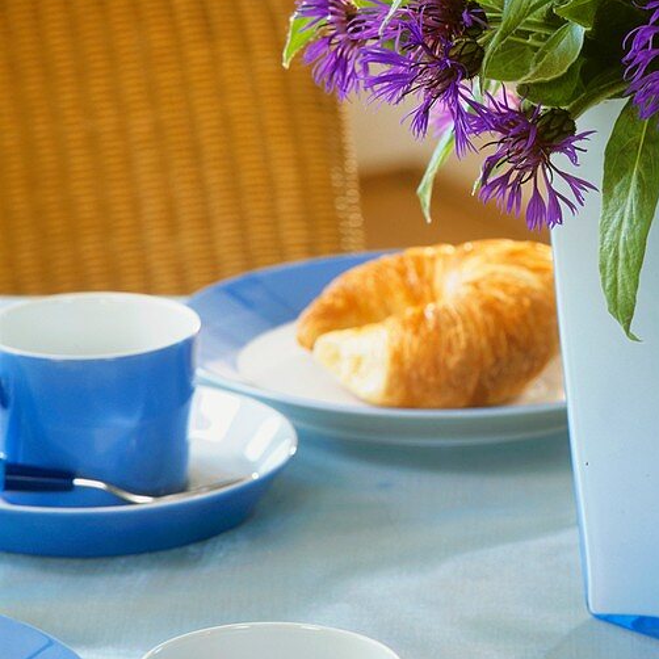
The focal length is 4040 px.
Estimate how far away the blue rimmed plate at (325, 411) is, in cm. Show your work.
Opposite edges: (199, 362), (559, 362)
Physical span ≈ 14.3 cm
Span in pixels = 559 − 199 = 360 px
Distance from the camera = focal length × physical span ÷ span in pixels = 4040 × 14.3 ÷ 360 = 160.5 cm
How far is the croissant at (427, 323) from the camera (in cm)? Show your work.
Opposite edges: (296, 338), (557, 318)
Physical span ≈ 10.2 cm
Span in pixels = √((557 − 296)² + (338 − 318)²) = 262 px
Distance from the camera = focal length × physical span ÷ span in pixels = 4040 × 10.2 ÷ 262 = 157.3 cm
